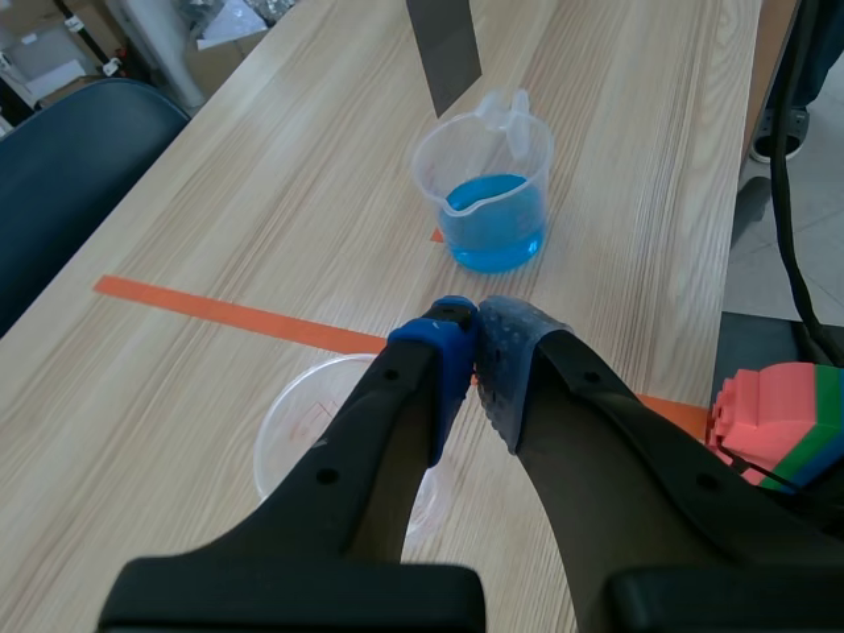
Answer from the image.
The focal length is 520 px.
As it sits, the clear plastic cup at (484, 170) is 3.4 in tall.
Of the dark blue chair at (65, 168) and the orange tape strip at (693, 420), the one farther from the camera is the dark blue chair.
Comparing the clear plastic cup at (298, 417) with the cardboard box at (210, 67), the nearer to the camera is the clear plastic cup.
